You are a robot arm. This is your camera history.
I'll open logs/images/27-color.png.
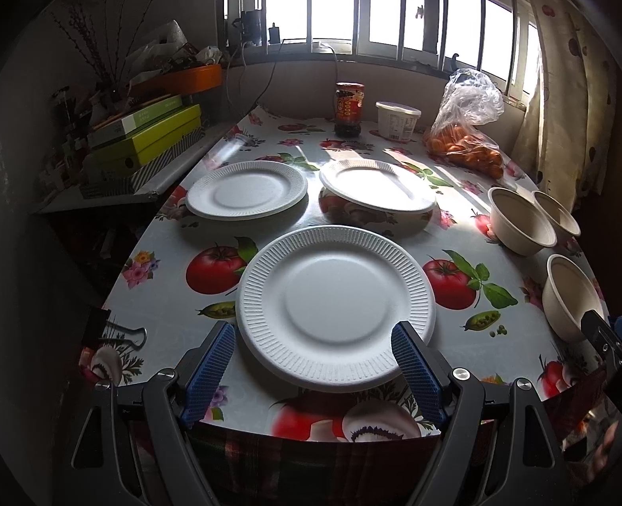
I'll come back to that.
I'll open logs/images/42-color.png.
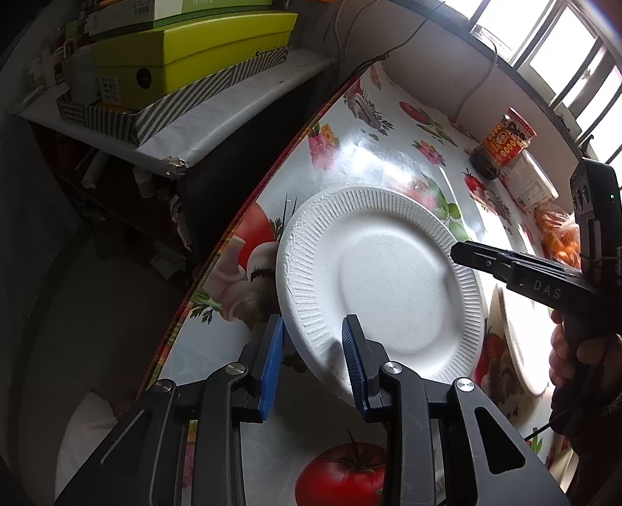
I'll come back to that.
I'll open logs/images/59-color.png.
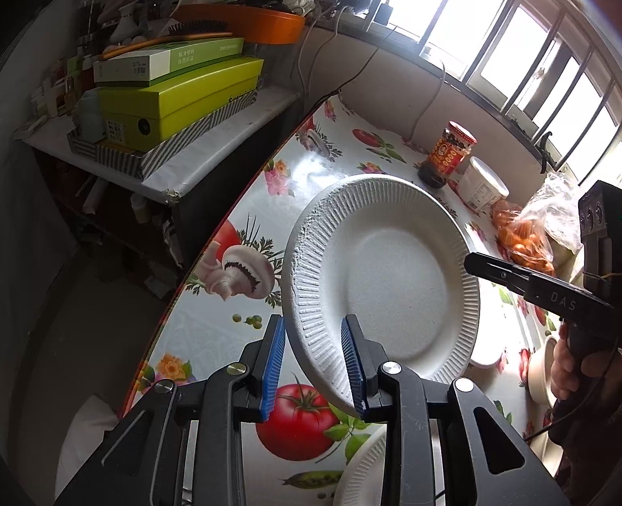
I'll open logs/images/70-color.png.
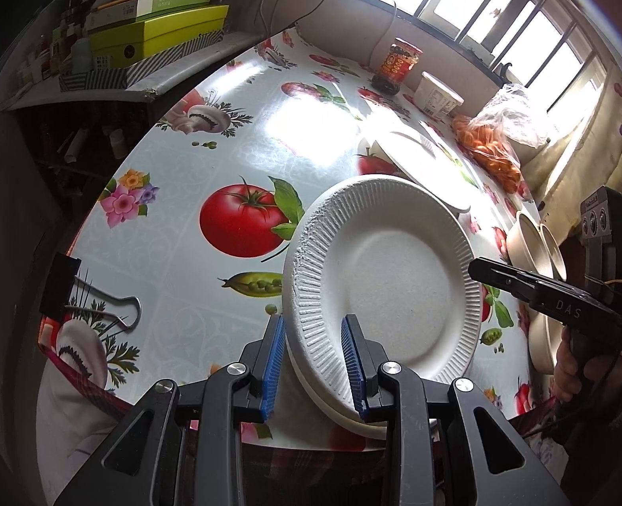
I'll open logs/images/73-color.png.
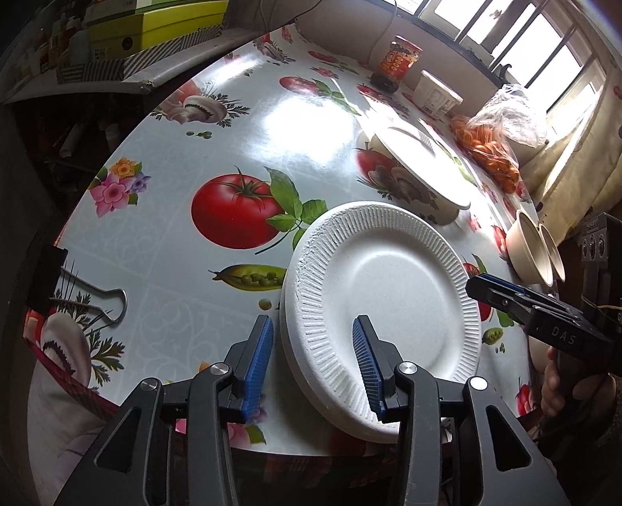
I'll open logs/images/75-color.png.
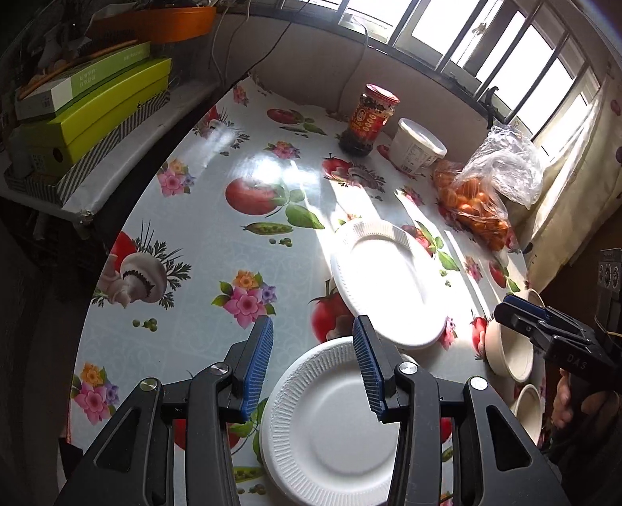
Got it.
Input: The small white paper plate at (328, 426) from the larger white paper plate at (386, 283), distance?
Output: ~17.4 cm
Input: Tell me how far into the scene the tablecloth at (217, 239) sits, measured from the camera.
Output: Approximately 24.6 cm.
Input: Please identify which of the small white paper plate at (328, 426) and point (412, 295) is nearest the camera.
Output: The closer one is the small white paper plate at (328, 426).
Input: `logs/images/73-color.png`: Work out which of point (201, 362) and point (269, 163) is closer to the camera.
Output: It looks like point (201, 362) is nearer.
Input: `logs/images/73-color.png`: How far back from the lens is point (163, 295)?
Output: 12.5 cm, roughly.
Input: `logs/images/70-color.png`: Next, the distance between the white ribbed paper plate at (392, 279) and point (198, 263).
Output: That's roughly 13.4 cm.
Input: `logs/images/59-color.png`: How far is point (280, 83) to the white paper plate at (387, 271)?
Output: That's roughly 60.8 cm.
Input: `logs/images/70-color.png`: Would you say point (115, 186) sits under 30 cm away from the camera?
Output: Yes
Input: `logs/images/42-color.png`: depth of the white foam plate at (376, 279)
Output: I'd estimate 16.6 cm.
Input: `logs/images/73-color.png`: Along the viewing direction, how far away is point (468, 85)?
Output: Approximately 49.6 cm.
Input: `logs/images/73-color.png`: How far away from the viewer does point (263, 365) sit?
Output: Around 9.3 cm.
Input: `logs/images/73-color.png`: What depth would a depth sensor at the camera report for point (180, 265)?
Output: It's about 13.7 cm away.
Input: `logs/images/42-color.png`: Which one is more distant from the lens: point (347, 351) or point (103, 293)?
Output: That's point (103, 293).
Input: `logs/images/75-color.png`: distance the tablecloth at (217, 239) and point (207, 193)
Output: Just about 7.2 cm.
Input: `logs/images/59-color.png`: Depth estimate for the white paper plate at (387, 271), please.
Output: Looks like 16.5 cm.
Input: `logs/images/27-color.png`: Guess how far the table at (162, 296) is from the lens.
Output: About 21.7 cm.
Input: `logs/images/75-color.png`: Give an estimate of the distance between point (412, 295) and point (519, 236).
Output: Just about 71.7 cm.
